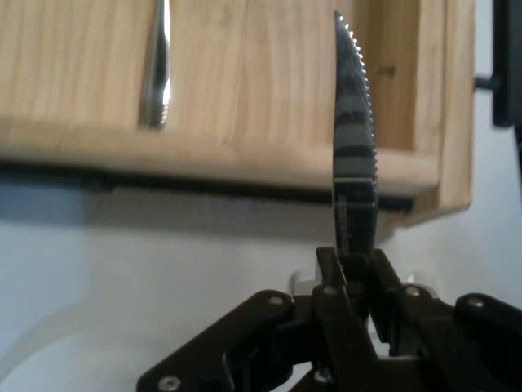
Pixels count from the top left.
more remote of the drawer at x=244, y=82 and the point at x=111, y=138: drawer at x=244, y=82
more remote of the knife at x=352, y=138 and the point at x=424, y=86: point at x=424, y=86
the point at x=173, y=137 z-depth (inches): 11.1
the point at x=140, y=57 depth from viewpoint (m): 0.371
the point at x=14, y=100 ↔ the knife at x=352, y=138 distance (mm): 291
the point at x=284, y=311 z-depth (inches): 5.2
